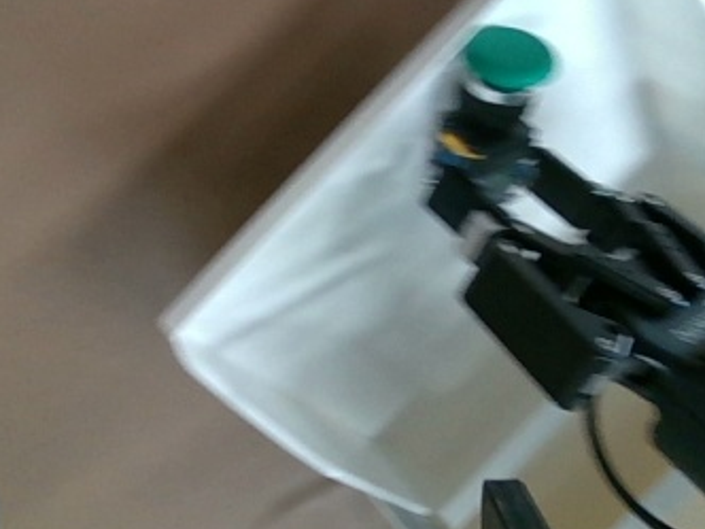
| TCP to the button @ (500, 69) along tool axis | 17 centimeters |
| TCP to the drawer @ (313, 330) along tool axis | 25 centimeters |
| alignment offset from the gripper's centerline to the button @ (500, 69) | 9 centimeters to the right, 10 centimeters up |
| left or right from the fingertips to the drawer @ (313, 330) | right |
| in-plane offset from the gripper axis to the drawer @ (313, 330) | 2 centimeters to the right, 3 centimeters down |
